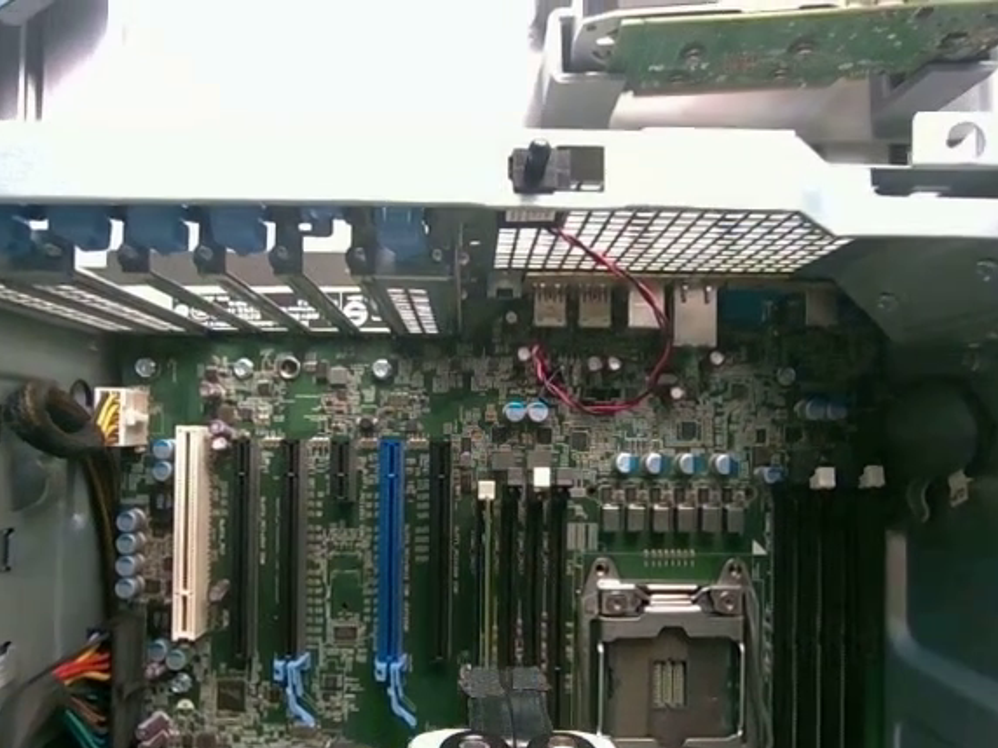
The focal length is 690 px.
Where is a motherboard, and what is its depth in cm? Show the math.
Pixel: (423, 527)
Endpoints: (123, 575), (772, 527)
Size in the image = sqrt((772 - 123)**2 + (575 - 527)**2) = 651 px
Actual size ~ 27.1 cm
Distance = focal length * actual size / size in the image = 690 * 27.1 / 651 = 28.7 cm
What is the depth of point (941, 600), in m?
0.260
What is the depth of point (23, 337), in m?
0.239
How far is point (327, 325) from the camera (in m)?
0.286
